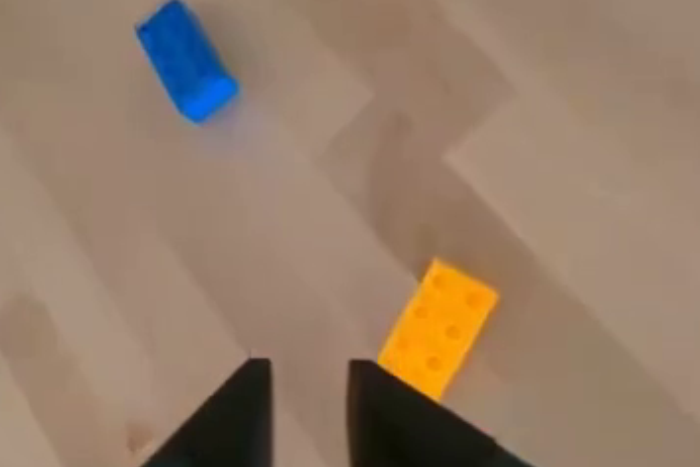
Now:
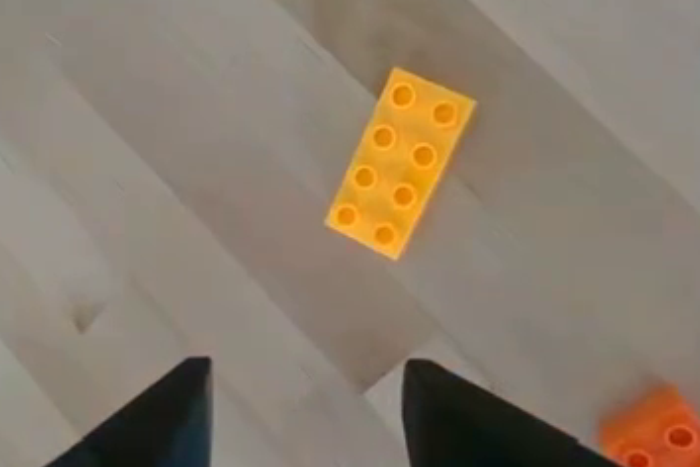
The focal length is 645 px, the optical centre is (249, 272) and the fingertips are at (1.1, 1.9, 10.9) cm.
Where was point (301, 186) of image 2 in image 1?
[347, 345]
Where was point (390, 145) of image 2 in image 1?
[427, 320]
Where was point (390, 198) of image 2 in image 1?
[423, 364]
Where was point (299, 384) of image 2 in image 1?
out of view
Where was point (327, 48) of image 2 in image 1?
[382, 239]
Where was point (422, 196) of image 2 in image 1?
[450, 365]
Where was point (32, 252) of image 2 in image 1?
[101, 375]
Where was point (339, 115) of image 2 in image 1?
[385, 292]
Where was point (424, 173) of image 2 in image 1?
[453, 346]
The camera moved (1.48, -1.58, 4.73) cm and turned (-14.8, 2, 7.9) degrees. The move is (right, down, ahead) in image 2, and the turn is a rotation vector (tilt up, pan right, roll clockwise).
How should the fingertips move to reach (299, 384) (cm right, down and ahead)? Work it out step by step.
In image 1: out of view, so can't triangulate
Estimated depth ≈ 29.6 cm
Right of the camera = (x − centre x) × depth ÷ focal length = (299 − 249) × 29.6 ÷ 645 = 2.3 cm
Down from the camera = (y − centre y) × depth ÷ focal length = (384 − 272) × 29.6 ÷ 645 = 5.1 cm
From the fingertips = (right, down, depth) − fingertips = (2.3, 5.1, 29.6) − (1.1, 1.9, 10.9) = (1.2, 3.2, 18.7) cm
Between the fingers? no
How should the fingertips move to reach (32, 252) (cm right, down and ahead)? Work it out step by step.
In image 1: (101, 375)
Lens distortion: small
With the camera's turn undone = (101, 375) rotated by (14.8, -2, -7.9) degrees = (83, 229)
Parallax in x = 83 − 32 = 51 px
Pixels from centre = 83 − 249 = -166 px
Depth = (focal length × move right − pixels from centre × move ahead) ÷ parallax = (645 × 1.48 − (-166) × 4.73) ÷ 51 = (954.6 − (-785.18)) ÷ 51 = 1739.78 ÷ 51 = 34.1 cm
Right of the camera = (x − centre x) × depth ÷ focal length = (32 − 249) × 34.1 ÷ 645 = -11.5 cm
Down from the camera = (y − centre y) × depth ÷ focal length = (252 − 272) × 34.1 ÷ 645 = -1.1 cm
From the fingertips = (right, down, depth) − fingertips = (-11.5, -1.1, 34.1) − (1.1, 1.9, 10.9) = (-12.6, -3.0, 23.2) cm
Between the fingers? no
